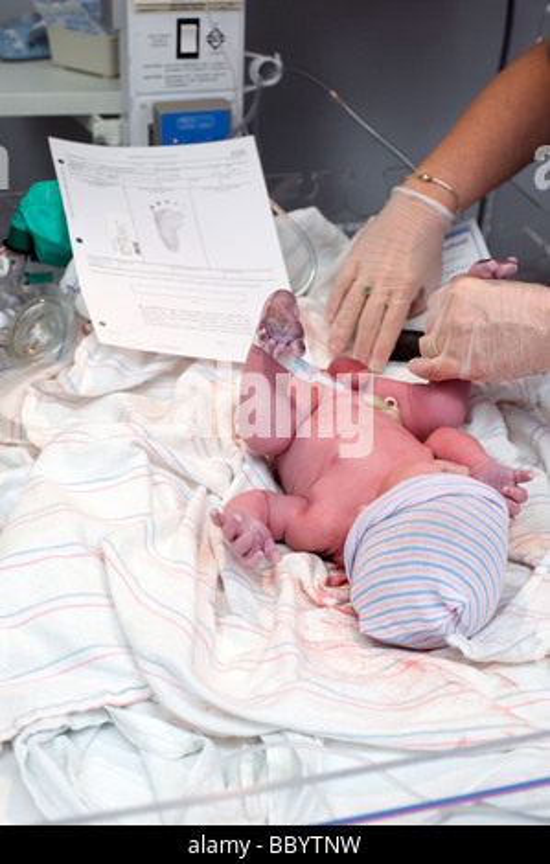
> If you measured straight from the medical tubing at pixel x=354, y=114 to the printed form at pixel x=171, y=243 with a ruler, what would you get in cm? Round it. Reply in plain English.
The distance from the medical tubing at pixel x=354, y=114 to the printed form at pixel x=171, y=243 is 44 centimetres.
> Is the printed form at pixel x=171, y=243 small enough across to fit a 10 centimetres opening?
No
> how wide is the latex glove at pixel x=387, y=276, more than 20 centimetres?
No
